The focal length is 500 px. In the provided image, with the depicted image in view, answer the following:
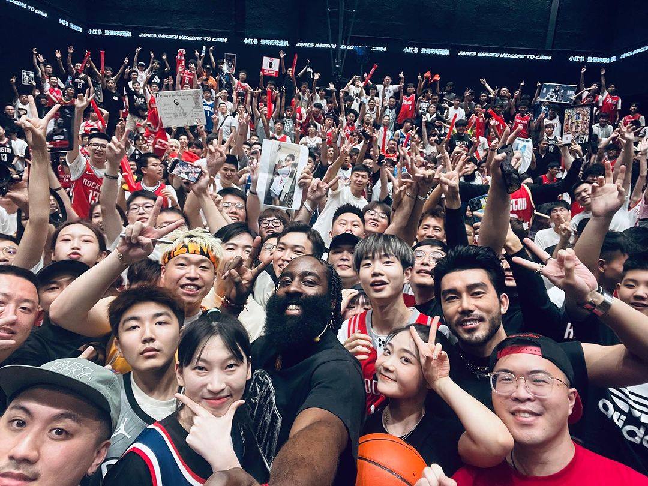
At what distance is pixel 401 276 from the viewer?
383cm

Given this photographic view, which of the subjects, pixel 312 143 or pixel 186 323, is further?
pixel 312 143

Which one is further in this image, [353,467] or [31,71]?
[31,71]

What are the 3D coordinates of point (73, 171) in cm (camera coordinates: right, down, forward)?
(-339, -97, 671)

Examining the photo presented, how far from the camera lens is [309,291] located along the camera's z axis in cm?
333

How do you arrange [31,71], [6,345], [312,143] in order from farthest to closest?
1. [31,71]
2. [312,143]
3. [6,345]

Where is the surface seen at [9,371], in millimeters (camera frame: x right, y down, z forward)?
(-1370, 558, 2158)

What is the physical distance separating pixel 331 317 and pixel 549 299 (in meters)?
1.52

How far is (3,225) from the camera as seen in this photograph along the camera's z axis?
233 inches

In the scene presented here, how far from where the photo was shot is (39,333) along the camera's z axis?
10.7 ft

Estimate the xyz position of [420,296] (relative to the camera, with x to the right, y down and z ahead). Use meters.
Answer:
(0.86, 0.47, 4.38)

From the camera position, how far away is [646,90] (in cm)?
1856

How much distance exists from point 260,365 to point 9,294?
5.15 feet

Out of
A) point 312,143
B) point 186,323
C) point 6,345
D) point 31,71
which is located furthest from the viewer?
point 31,71

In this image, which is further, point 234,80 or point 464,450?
point 234,80

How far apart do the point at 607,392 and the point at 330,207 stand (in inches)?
177

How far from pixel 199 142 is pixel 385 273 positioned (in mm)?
8818

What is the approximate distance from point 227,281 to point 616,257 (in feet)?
10.5

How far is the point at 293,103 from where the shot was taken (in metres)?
17.2

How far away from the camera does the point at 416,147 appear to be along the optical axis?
22.8 ft

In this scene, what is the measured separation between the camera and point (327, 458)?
2.09 meters

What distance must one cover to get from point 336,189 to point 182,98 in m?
3.36

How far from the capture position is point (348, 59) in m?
22.2
